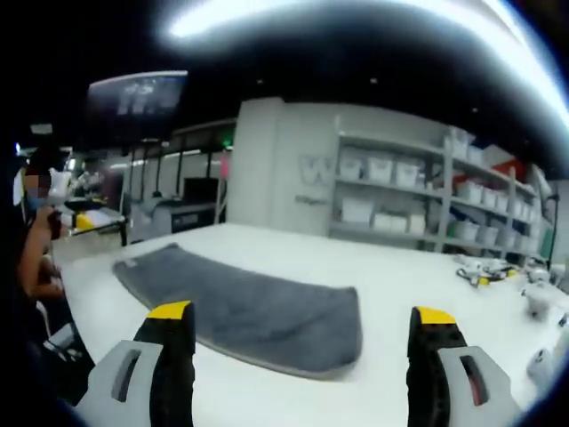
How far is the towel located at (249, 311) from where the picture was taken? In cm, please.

36.3 cm

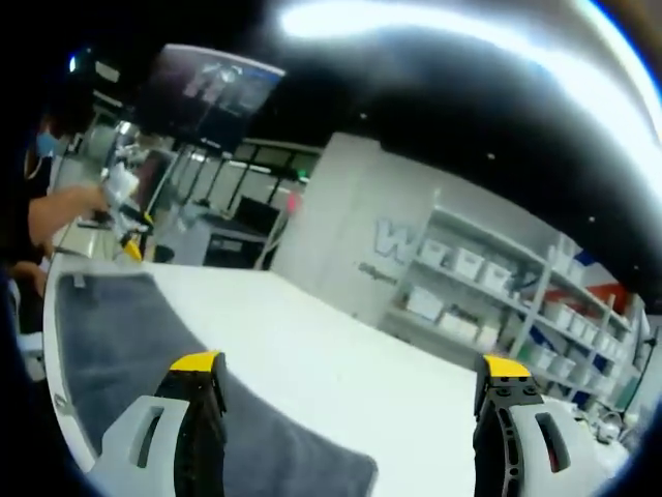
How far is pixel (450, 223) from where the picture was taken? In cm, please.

218.1 cm

